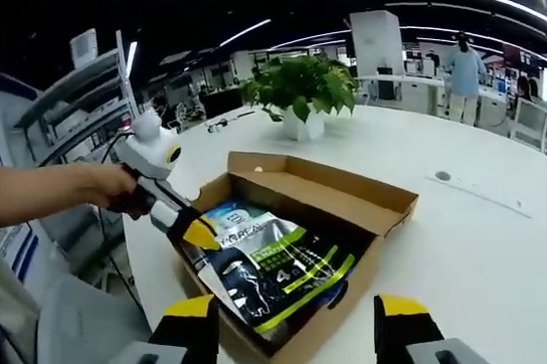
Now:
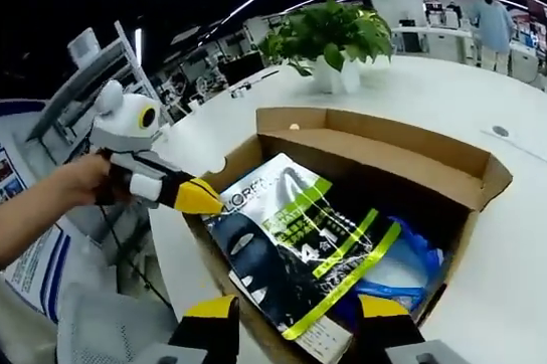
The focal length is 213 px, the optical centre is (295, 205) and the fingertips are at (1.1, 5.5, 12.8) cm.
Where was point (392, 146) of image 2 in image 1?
[336, 190]
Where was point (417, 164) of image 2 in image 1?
[347, 204]
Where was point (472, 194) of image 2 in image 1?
[386, 225]
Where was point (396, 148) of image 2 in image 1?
[339, 192]
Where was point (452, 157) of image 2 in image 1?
[384, 199]
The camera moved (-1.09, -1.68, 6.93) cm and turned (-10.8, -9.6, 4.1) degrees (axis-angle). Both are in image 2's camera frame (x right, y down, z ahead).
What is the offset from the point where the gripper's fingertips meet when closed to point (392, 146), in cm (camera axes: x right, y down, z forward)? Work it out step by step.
In image 1: (336, 190)
Lens distortion: too large to triangulate
Estimated depth ≈ 28.7 cm
Right of the camera ≈ 14.5 cm
Down from the camera ≈ -8.9 cm
From the fingertips = (right, down, depth) − fingertips = (14.5, -8.9, 28.7) − (1.1, 5.5, 12.8) = (13.4, -14.4, 15.9) cm
Between the fingers? no
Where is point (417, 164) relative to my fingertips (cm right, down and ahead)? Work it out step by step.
In image 1: (347, 204)
Lens distortion: too large to triangulate
Estimated depth ≈ 21.2 cm
Right of the camera ≈ 14.0 cm
Down from the camera ≈ -4.7 cm
From the fingertips = (right, down, depth) − fingertips = (14.0, -4.7, 21.2) − (1.1, 5.5, 12.8) = (12.9, -10.2, 8.4) cm
Between the fingers? no
